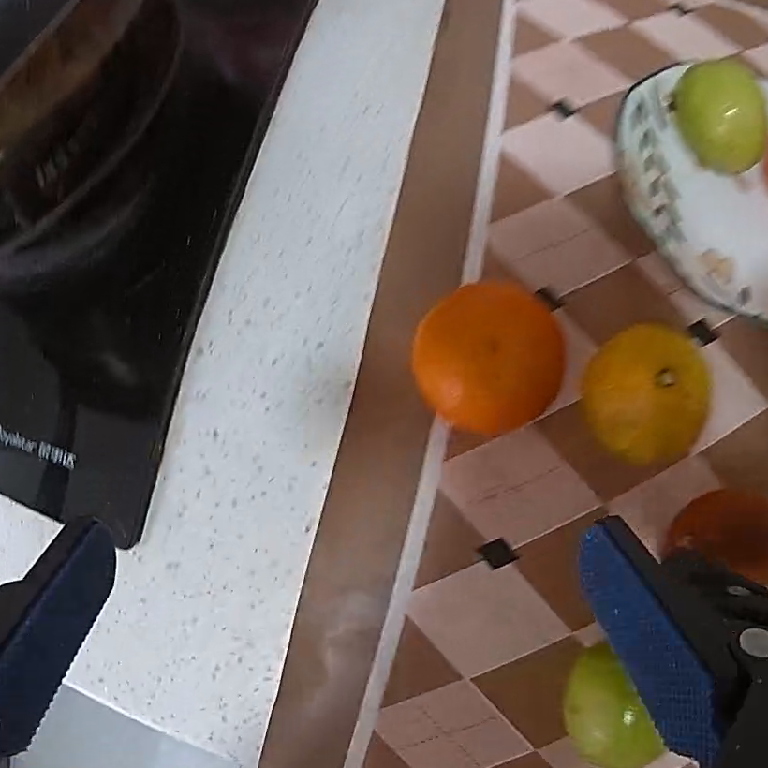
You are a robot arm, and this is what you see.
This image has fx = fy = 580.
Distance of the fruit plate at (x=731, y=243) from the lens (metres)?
The depth is 0.245 metres.
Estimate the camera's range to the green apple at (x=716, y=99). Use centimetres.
Looks like 22.0 centimetres.
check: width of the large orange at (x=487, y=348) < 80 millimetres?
yes
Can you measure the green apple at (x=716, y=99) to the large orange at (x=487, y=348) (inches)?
approx 7.0 inches
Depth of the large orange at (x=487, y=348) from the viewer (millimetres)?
Looks like 216 millimetres.
